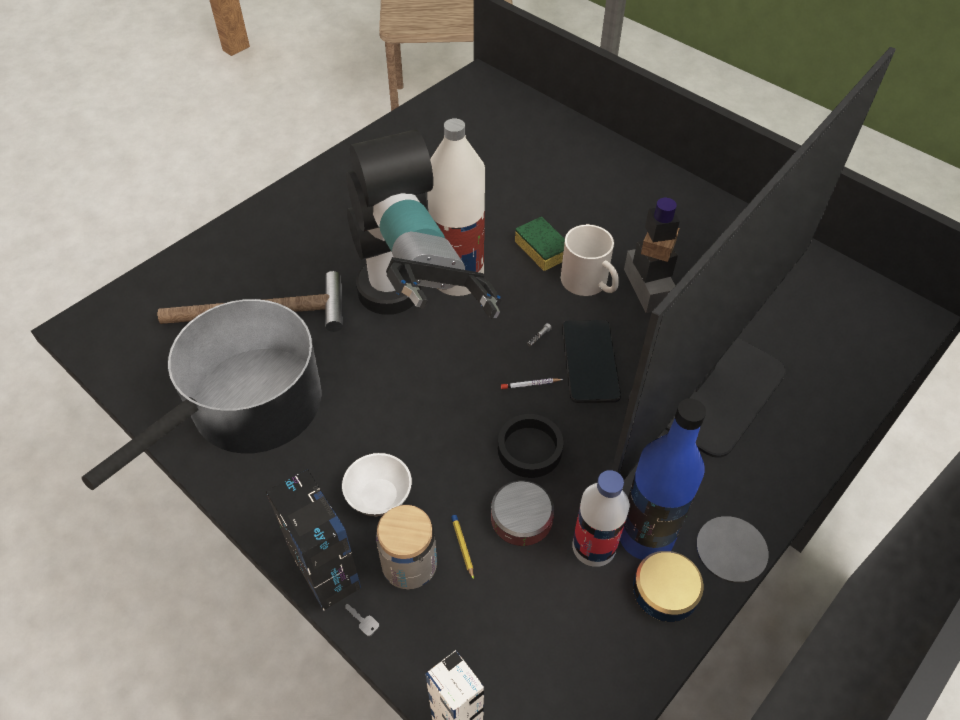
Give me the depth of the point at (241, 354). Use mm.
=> About 1319 mm
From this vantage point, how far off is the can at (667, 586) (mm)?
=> About 1056 mm
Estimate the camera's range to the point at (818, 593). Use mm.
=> About 2015 mm
